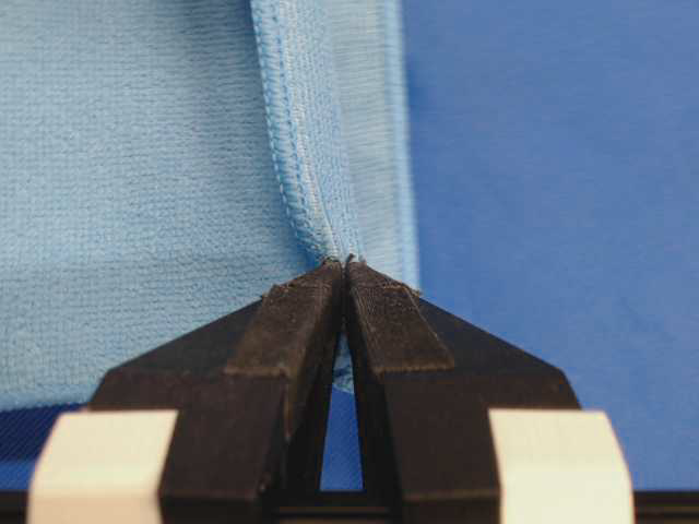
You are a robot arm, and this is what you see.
what is distance of the towel near [143, 164] to the camera
182 millimeters.
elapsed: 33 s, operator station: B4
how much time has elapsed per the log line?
33 s
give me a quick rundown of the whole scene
Two dark gripper fingers with pale blocks at their outer sides come in from the bottom and meet near the middle. A light blue textured cloth with a folded, stitched edge fills most of the left side. The right side is a plain, darker blue surface, and a strip of dark blue ribbed material shows at the lower left.
How far back from the lens is the surface at [493, 285]?
195 millimeters.
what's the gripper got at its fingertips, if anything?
The fingertips are at the stitched edge of a light blue cloth and look to be pinching it.
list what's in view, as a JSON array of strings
["light blue cloth", "blue surface", "dark blue ribbed material", "two dark gripper fingers", "two pale blocks on the gripper"]
